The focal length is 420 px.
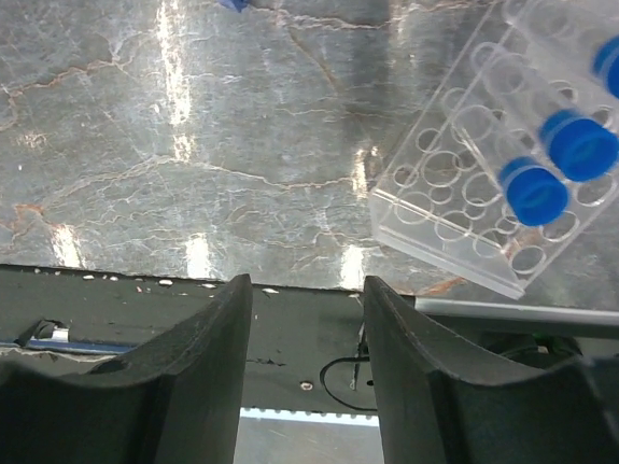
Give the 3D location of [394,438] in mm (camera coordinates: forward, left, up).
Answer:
(97, -20, -48)

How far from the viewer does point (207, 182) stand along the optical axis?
0.659 feet

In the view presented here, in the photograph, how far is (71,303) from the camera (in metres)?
0.251

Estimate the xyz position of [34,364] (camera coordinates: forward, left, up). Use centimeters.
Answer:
(27.5, 17.9, -8.6)

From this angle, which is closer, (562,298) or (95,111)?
(95,111)

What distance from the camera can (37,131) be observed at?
189 mm

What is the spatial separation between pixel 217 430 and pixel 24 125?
0.169m

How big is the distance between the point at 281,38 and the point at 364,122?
48 mm

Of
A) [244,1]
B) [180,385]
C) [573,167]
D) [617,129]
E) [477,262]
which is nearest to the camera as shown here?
[180,385]

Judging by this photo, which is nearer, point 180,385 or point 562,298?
point 180,385

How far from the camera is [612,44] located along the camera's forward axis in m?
0.090

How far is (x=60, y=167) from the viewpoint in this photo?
0.653 ft

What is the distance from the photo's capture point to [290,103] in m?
0.177

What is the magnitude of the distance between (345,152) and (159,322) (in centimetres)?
15.6

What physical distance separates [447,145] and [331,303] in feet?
0.357

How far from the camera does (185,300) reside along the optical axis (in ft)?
0.805

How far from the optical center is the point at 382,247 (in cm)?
21.8

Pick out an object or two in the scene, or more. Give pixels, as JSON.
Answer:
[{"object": "clear tube rack", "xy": [509, 181]}]
